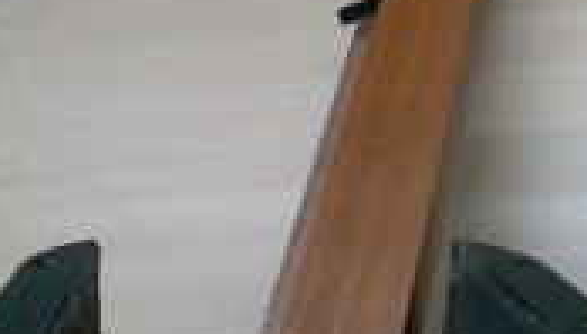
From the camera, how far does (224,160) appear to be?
0.18m

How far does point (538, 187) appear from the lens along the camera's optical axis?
0.15m

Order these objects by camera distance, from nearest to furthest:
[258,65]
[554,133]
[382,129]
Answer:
[382,129]
[554,133]
[258,65]

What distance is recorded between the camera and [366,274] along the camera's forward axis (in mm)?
106

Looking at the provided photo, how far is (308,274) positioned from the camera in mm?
110

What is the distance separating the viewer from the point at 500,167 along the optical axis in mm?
152

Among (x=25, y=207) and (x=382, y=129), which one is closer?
(x=382, y=129)

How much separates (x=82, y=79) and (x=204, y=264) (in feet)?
0.27

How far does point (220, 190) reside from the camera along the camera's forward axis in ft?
0.58

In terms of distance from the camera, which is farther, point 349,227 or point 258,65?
point 258,65

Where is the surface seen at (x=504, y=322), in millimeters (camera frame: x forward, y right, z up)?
(83, 23, -17)

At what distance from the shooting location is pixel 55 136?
20.9cm

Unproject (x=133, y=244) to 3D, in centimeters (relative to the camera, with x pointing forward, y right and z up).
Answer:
(17.8, -4.0, -1.9)

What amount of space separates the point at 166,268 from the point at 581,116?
94 mm

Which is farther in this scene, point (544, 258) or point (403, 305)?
point (544, 258)

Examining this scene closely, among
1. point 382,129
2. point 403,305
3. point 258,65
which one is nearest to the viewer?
point 403,305

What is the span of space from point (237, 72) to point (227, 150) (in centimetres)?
2.3

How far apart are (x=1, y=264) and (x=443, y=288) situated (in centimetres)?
12.1

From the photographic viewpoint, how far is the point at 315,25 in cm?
19.0

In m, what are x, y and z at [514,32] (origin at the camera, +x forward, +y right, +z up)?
(0.167, 0.046, 0.028)

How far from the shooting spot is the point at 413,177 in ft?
0.38

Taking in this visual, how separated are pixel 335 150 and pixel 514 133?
48mm

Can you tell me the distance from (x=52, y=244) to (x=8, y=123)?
0.170 ft
